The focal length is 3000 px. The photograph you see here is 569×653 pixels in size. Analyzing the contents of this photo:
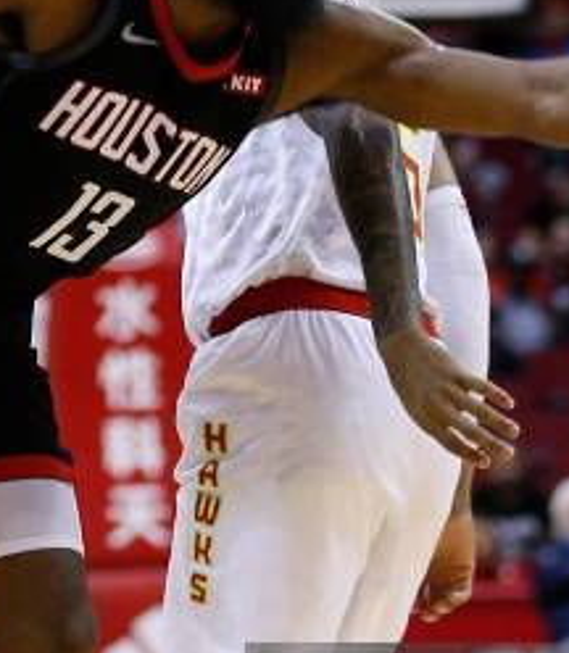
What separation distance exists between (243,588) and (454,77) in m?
0.97

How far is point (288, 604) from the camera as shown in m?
5.24

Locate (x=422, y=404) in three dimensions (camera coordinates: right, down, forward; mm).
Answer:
(227, 128, 4933)

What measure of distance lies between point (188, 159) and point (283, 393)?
530 mm

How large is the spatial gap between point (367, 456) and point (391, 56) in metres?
0.73

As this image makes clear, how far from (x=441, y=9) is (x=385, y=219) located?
897cm

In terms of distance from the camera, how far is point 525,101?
5009 millimetres

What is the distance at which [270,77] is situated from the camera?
5.06m

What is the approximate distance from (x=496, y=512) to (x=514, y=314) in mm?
2751

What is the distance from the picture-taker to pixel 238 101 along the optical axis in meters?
5.04

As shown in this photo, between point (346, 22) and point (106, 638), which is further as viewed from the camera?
point (106, 638)

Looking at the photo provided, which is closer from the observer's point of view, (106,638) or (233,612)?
(233,612)

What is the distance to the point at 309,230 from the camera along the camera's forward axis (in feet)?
17.9

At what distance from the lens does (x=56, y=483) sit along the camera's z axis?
17.5 feet

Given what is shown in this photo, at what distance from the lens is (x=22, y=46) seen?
488cm

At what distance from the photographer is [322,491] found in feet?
17.4

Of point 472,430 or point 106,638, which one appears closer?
point 472,430

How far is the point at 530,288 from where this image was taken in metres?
19.3

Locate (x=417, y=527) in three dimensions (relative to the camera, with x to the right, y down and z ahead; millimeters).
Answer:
(244, 370, 5510)

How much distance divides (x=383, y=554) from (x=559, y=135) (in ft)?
3.13

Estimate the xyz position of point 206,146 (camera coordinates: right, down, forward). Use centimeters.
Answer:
(-13, -30, 505)
